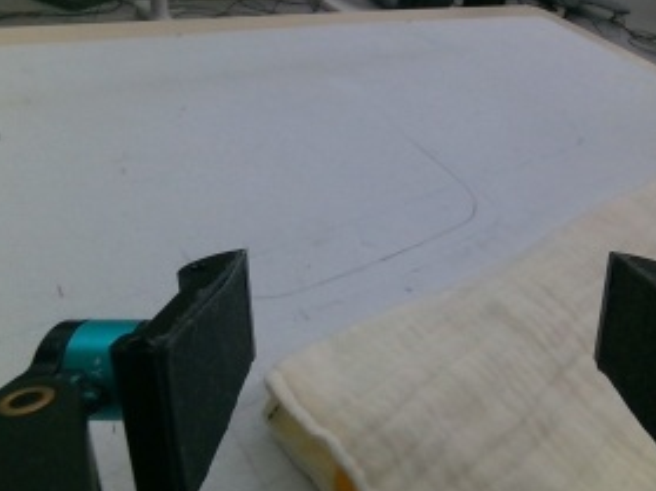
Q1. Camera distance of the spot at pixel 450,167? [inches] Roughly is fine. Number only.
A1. 11

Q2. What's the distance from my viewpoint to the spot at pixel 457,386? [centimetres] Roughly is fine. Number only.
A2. 15

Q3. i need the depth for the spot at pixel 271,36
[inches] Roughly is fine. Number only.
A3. 15

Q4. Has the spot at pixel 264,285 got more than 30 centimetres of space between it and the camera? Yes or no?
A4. no

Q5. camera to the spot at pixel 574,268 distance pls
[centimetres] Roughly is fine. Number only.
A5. 21

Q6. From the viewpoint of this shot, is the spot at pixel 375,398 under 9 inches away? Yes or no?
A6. yes

